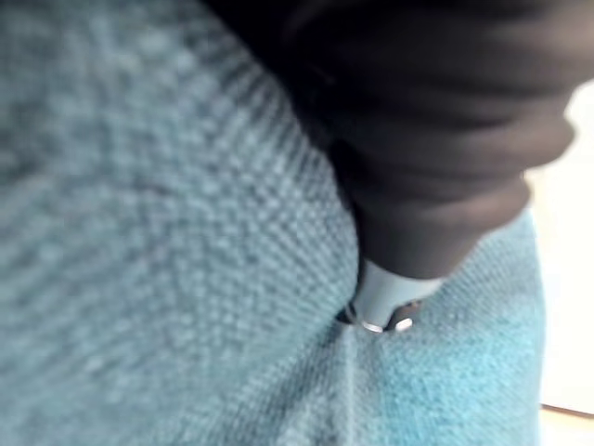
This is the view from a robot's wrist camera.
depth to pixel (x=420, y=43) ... 41 millimetres
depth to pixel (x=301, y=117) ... 63 millimetres
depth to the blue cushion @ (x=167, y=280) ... 47 millimetres
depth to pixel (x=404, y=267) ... 86 millimetres
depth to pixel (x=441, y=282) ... 92 millimetres
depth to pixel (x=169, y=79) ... 42 millimetres
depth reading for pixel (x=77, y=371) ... 40 millimetres
